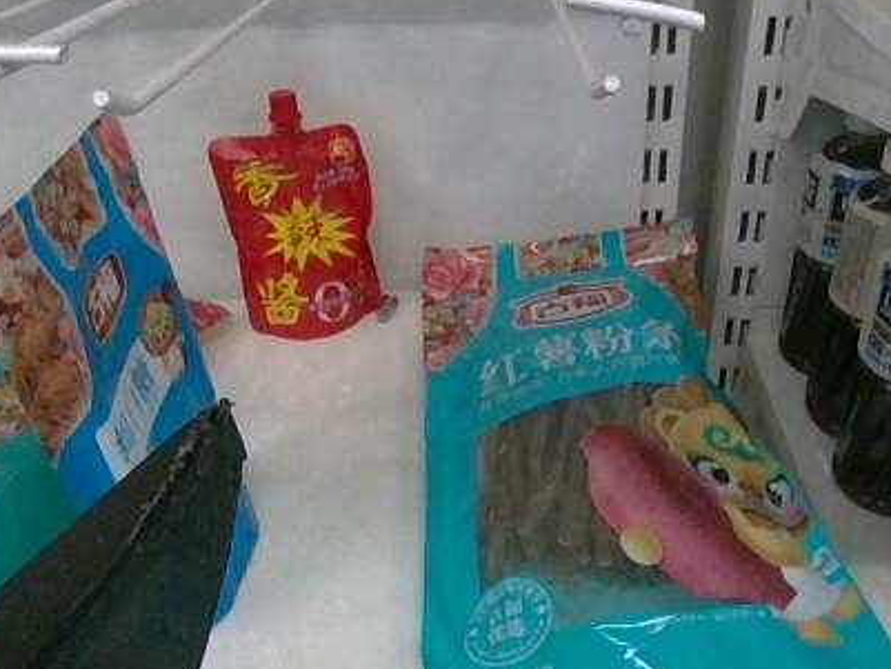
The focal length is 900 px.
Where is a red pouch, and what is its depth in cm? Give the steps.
Location: (296, 194)
Opposite edges: (232, 231), (370, 196)
Span in pixels = √((370 − 232)² + (231 − 196)²) = 142 px
Actual span ≈ 9.4 cm
Distance = focal length × actual span / span in pixels = 900 × 9.4 / 142 = 59.6 cm
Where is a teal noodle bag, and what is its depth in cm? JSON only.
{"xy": [638, 587], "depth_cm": 39.2}
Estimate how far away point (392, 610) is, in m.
0.43
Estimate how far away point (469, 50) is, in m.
0.60
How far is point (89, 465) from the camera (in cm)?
34.7
